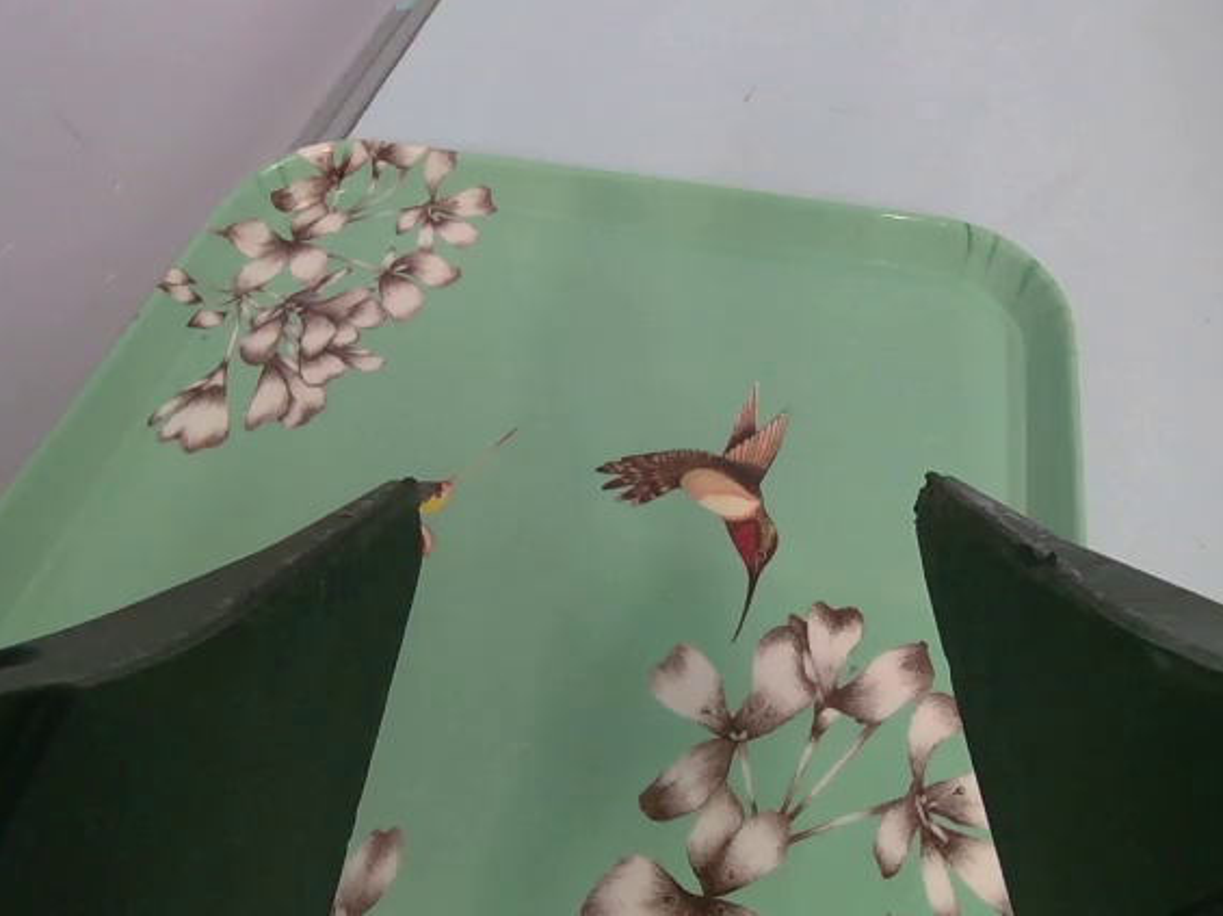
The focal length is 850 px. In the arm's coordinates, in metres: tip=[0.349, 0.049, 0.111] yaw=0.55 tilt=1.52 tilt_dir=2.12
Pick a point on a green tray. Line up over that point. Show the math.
Green tray: pixel (613, 321)
Where the gripper would land: (686, 679)
Gap right in the image ≈ -0.024 m
Gap up in the image ≈ 0.124 m
Image right, in the arm's axes = (cos(yaw), sin(yaw)) = (cos(0.55), sin(0.55)) = (0.853, 0.523)
Image up, in the arm's axes = (-sin(yaw), cos(yaw)) = (-0.523, 0.853)
Move = gap right × image right + gap up × image up = -0.024 × (0.853, 0.523) + 0.124 × (-0.523, 0.853) = (-0.085, 0.093) m
Target = tip + move = (0.349, 0.049) + (-0.085, 0.093) = (0.264, 0.142) m
Distance to move = √((-0.085)² + 0.093²) = 0.126 m
Already lined up (within 0.02 m)? 0.126 ≥ 0.02, so no
